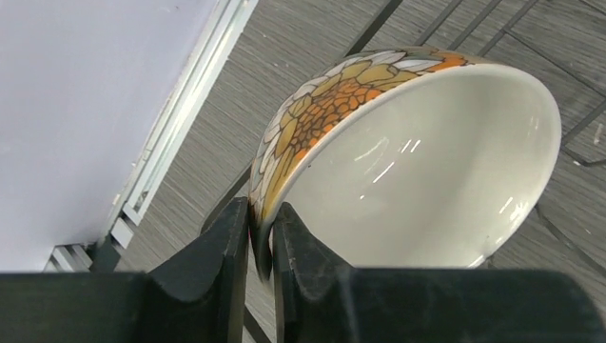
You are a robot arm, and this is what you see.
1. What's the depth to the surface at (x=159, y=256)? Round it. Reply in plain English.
The estimated depth of the surface at (x=159, y=256) from the camera is 36 cm.
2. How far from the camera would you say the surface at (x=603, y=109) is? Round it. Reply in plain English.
Along the camera's viewing axis, the surface at (x=603, y=109) is 23 cm out.
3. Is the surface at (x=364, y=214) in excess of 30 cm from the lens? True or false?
False.
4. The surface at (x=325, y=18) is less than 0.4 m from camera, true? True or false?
True.
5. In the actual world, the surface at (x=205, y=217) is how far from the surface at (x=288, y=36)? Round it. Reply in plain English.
The distance of the surface at (x=205, y=217) from the surface at (x=288, y=36) is about 16 cm.
